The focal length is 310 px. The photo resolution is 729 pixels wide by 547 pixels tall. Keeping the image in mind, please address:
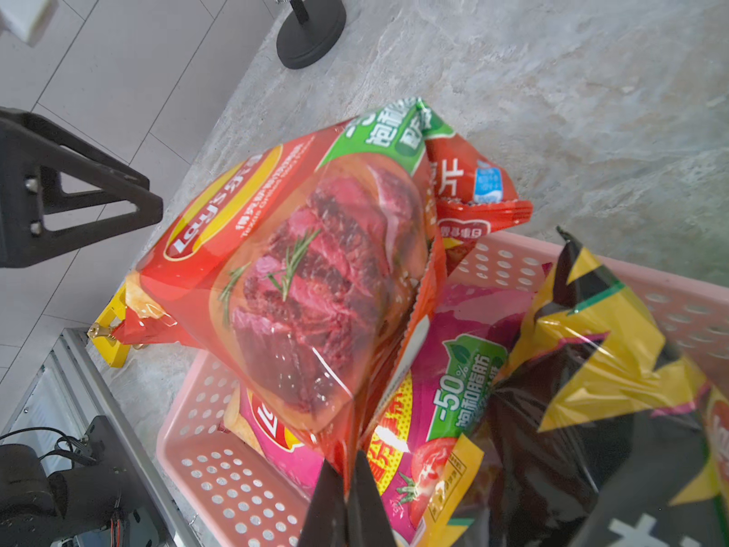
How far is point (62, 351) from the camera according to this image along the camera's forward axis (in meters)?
0.488

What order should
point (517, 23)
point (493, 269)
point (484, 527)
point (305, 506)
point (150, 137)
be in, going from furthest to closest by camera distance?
point (150, 137)
point (517, 23)
point (305, 506)
point (493, 269)
point (484, 527)

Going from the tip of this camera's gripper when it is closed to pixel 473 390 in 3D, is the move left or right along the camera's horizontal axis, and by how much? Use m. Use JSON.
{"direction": "right", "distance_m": 0.061}

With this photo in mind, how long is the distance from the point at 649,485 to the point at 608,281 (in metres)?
0.064

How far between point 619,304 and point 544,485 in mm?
67

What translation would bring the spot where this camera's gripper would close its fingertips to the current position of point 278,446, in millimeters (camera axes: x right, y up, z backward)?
(-54, -57, -112)

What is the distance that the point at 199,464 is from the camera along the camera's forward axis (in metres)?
0.253

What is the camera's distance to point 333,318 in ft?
0.287

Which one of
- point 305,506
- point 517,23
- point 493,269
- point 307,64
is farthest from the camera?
point 307,64

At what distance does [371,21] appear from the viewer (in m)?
0.441

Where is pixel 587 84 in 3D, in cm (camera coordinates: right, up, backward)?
(19.4, 15.3, -29.0)

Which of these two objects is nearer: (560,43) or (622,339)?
(622,339)

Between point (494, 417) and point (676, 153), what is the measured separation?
0.815 ft

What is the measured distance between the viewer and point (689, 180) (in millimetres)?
240

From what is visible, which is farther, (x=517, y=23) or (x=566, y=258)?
(x=517, y=23)

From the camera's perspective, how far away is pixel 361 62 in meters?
0.425

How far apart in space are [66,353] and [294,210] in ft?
2.038

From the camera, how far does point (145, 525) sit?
1.033ft

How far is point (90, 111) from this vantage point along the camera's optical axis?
0.457m

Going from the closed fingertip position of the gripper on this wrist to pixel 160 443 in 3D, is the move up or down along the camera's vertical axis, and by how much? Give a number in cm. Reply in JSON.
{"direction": "down", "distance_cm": 8.2}

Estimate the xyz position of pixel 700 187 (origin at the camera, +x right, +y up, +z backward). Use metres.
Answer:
(0.235, 0.056, -0.236)

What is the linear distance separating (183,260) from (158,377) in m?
0.355

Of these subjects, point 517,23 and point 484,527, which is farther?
point 517,23

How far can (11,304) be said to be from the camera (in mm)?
443

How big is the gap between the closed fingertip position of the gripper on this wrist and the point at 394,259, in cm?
6.1

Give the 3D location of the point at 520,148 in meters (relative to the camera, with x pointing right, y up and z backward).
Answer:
(0.142, 0.106, -0.296)

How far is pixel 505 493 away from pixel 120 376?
20.40 inches
